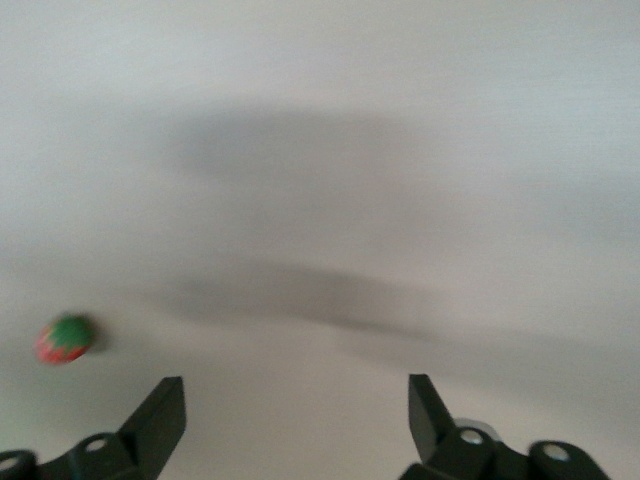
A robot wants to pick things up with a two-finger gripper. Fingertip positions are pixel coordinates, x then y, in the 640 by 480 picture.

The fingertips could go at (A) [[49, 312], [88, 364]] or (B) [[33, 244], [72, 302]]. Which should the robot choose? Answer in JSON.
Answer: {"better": "A", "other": "misses"}

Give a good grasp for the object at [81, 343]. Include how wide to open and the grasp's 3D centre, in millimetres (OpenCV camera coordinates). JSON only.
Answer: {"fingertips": [[50, 307], [92, 366]], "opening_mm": 52, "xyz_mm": [-181, 69, 278]}

